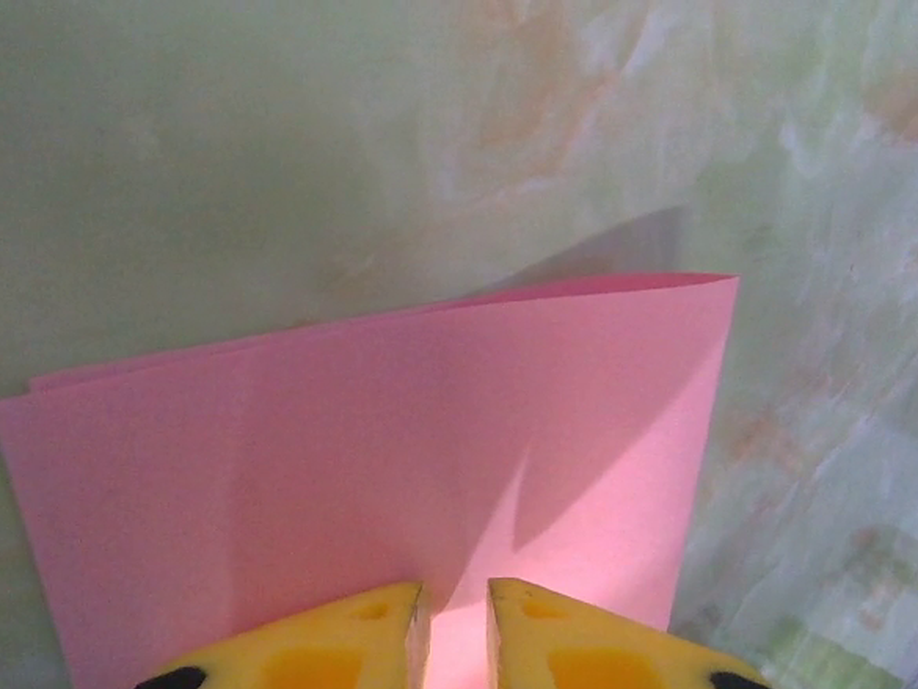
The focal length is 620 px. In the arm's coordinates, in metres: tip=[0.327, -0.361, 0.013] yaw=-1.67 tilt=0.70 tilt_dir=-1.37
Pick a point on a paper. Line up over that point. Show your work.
Paper: at (214, 490)
Spot straight below the gripper: (452, 569)
Gap right in the image ~ -0.034 m
Gap up in the image ~ 0.025 m
Image right, in the arm's axes = (cos(yaw), sin(yaw)) = (cos(-1.67), sin(-1.67)) = (-0.099, -0.995)
Image up, in the arm's axes = (-sin(yaw), cos(yaw)) = (0.995, -0.099)
Move = gap right * image right + gap up * image up = -0.034 * (-0.099, -0.995) + 0.025 * (0.995, -0.099) = (0.028, 0.031) m
Goal = tip + move = (0.327, -0.361) + (0.028, 0.031) = (0.355, -0.330) m
Distance to move = sqrt(0.028**2 + 0.031**2) = 0.042 m
Lined up before moving (within 0.02 m)? 0.042 >= 0.02, so no
